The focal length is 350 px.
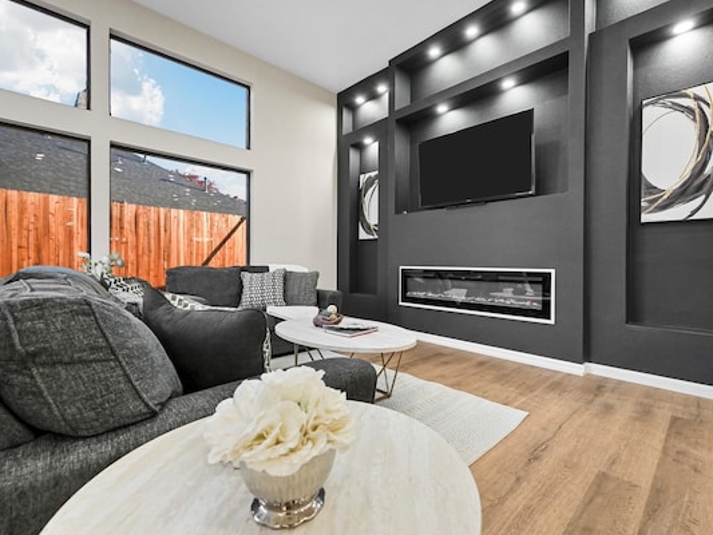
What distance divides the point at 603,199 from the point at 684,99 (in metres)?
0.85

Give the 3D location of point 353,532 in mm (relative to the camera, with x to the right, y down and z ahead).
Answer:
(-2, 383, 510)

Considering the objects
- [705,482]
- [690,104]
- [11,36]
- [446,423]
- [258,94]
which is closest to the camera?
[705,482]

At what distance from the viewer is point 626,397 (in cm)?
233

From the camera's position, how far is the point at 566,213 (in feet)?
9.61

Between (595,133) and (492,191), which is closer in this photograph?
(595,133)

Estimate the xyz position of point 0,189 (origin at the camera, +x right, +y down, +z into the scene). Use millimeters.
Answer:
(-3035, -672, 3142)

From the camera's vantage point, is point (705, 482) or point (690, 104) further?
point (690, 104)

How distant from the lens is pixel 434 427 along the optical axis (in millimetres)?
1941

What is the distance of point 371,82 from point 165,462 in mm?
5184

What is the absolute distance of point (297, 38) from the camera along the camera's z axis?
413 centimetres

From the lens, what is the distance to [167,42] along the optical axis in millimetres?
3911

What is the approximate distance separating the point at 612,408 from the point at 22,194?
4940 millimetres

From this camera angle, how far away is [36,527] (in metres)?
0.66

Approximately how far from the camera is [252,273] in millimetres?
3876

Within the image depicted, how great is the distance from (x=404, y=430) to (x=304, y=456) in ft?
1.24

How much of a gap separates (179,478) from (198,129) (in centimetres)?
445

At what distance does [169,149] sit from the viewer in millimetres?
3983

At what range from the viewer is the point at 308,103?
16.9 feet

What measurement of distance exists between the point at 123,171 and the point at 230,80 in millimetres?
1753

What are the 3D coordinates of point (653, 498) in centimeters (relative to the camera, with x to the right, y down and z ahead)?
(117, 91, 134)

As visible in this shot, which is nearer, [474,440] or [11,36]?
[474,440]

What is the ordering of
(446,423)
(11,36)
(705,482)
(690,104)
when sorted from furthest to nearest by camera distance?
(11,36), (690,104), (446,423), (705,482)
